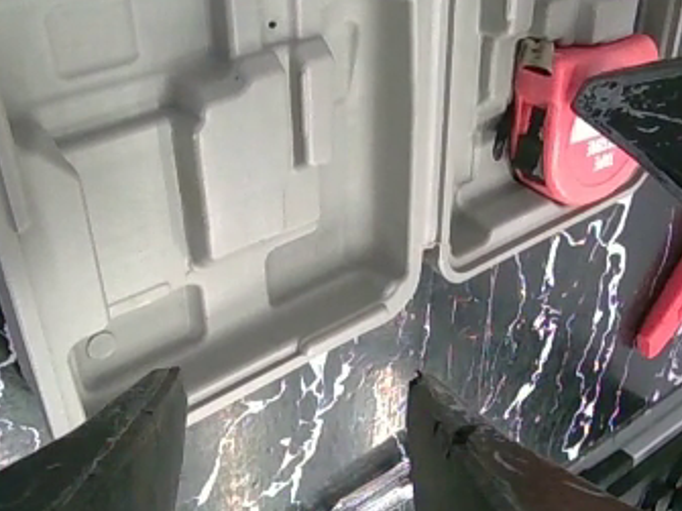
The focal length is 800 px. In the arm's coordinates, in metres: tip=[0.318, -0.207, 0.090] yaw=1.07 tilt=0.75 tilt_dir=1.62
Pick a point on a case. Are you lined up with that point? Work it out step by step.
Case: at (233, 15)
Spot straight below the gripper: (125, 262)
Offset right in the picture ≈ 0.031 m
Offset up in the picture ≈ 0.056 m
Picture right, in the arm's axes = (cos(yaw), sin(yaw)) = (cos(1.07), sin(1.07)) = (0.480, 0.877)
Picture up, in the arm's axes = (-sin(yaw), cos(yaw)) = (-0.877, 0.480)
Move = offset right · picture right + offset up · picture up = 0.031 · (0.480, 0.877) + 0.056 · (-0.877, 0.480) = (-0.034, 0.054) m
Target = tip + move = (0.318, -0.207) + (-0.034, 0.054) = (0.284, -0.153) m
Length of the move = √((-0.034)² + 0.054²) = 0.064 m
Lined up (within 0.02 m)? 0.064 ≥ 0.02, so no
